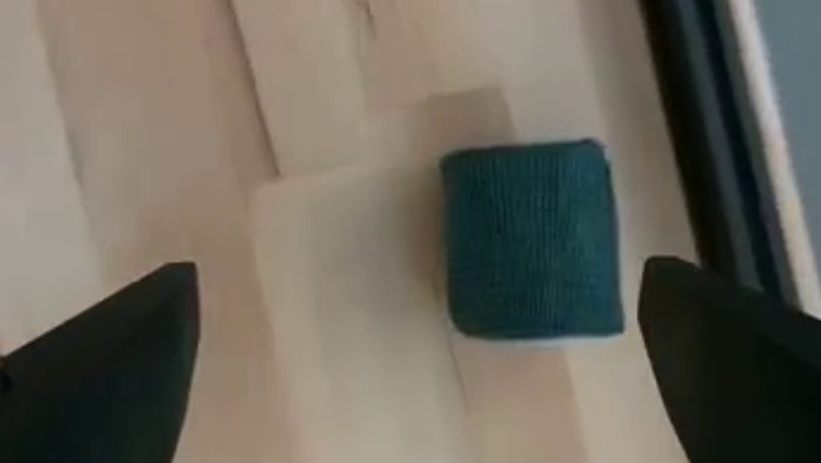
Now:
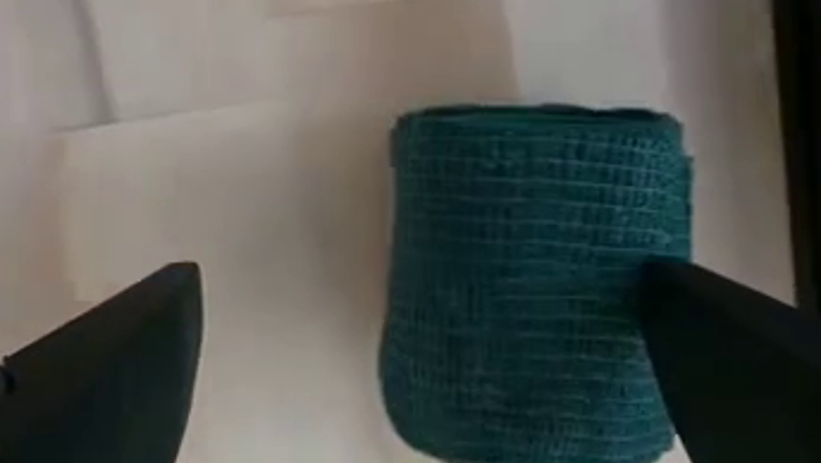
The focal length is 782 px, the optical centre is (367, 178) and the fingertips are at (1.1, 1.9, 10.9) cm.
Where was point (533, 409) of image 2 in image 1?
[530, 295]
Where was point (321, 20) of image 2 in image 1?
[400, 110]
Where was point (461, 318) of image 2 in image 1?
[485, 253]
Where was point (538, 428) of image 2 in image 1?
[534, 306]
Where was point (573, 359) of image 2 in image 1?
[549, 264]
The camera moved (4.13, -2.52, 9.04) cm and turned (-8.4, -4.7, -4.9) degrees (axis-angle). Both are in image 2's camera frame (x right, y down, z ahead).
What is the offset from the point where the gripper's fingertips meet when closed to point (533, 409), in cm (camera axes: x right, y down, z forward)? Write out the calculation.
In image 1: (530, 295)
Lens distortion: small
With the camera's turn undone = (530, 295) rotated by (8.4, 4.7, 4.9) degrees = (590, 197)
Shift in y = 197 - 409 = -212 px
Pixels from centre = 197 - 178 = 19 px
Depth = (focal length × move down - pixels from centre × move ahead) / shift = (782 × (-2.52) - 19 × 9.04) / (-212) = (-1970.64 - 171.76) / (-212) = -2142.4 / (-212) = 10.1 cm
Right of the camera = (x - centre x) × depth / focal length = (533 - 367) × 10.1 / 782 = 2.1 cm
Down from the camera = (y - centre y) × depth / focal length = (409 - 178) × 10.1 / 782 = 3.0 cm
From the fingertips = (right, down, depth) - fingertips = (2.1, 3.0, 10.1) - (1.1, 1.9, 10.9) = (1.0, 1.1, -0.8) cm
Between the fingers? yes
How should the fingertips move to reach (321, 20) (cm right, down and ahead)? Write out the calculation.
In image 1: (400, 110)
Lens distortion: small
With the camera's turn undone = (400, 110) rotated by (8.4, 4.7, 4.9) degrees = (477, -3)
Shift in x = 477 - 321 = 156 px
Pixels from centre = 477 - 367 = 110 px
Depth = (focal length × move right - pixels from centre × move ahead) / shift = (782 × 4.13 - 110 × 9.04) / 156 = (3229.66 - 994.4) / 156 = 2235.26 / 156 = 14.3 cm
Right of the camera = (x - centre x) × depth / focal length = (321 - 367) × 14.3 / 782 = -0.8 cm
Down from the camera = (y - centre y) × depth / focal length = (20 - 178) × 14.3 / 782 = -2.9 cm
From the fingertips = (right, down, depth) - fingertips = (-0.8, -2.9, 14.3) - (1.1, 1.9, 10.9) = (-1.9, -4.8, 3.4) cm
Between the fingers? no
